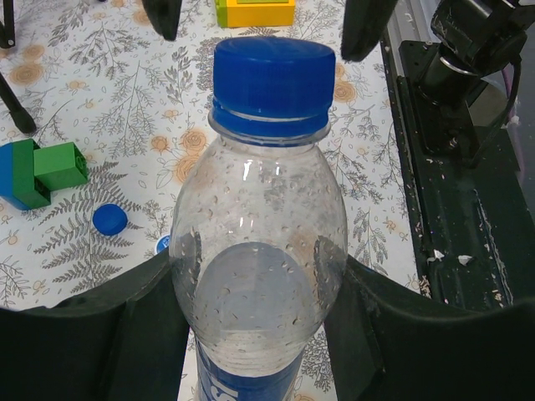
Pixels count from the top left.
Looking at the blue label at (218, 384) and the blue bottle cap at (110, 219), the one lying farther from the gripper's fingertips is the blue bottle cap.
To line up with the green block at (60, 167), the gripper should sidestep left.
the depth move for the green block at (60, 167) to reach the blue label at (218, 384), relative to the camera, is closer
